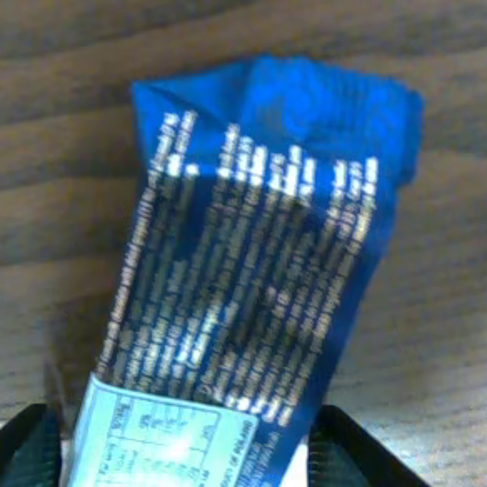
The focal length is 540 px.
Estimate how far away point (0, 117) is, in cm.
8.0
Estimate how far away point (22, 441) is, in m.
0.078
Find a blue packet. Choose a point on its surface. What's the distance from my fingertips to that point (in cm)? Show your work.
Where the fingertips would meet: pixel (174, 432), depth ≈ 9.5 cm
Blue packet: pixel (281, 137), depth ≈ 7.1 cm
Forward = object depth - fingertip depth = 7.1 - 9.5 = -2.4 cm
Right of the fingertips ≈ 1.4 cm
Down from the fingertips ≈ -4.7 cm
Straight-line distance = √(forward² + right² + down²) = √((-2.4)² + 1.4² + (-4.7)²) = 5.5 cm
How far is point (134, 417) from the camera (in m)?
0.077
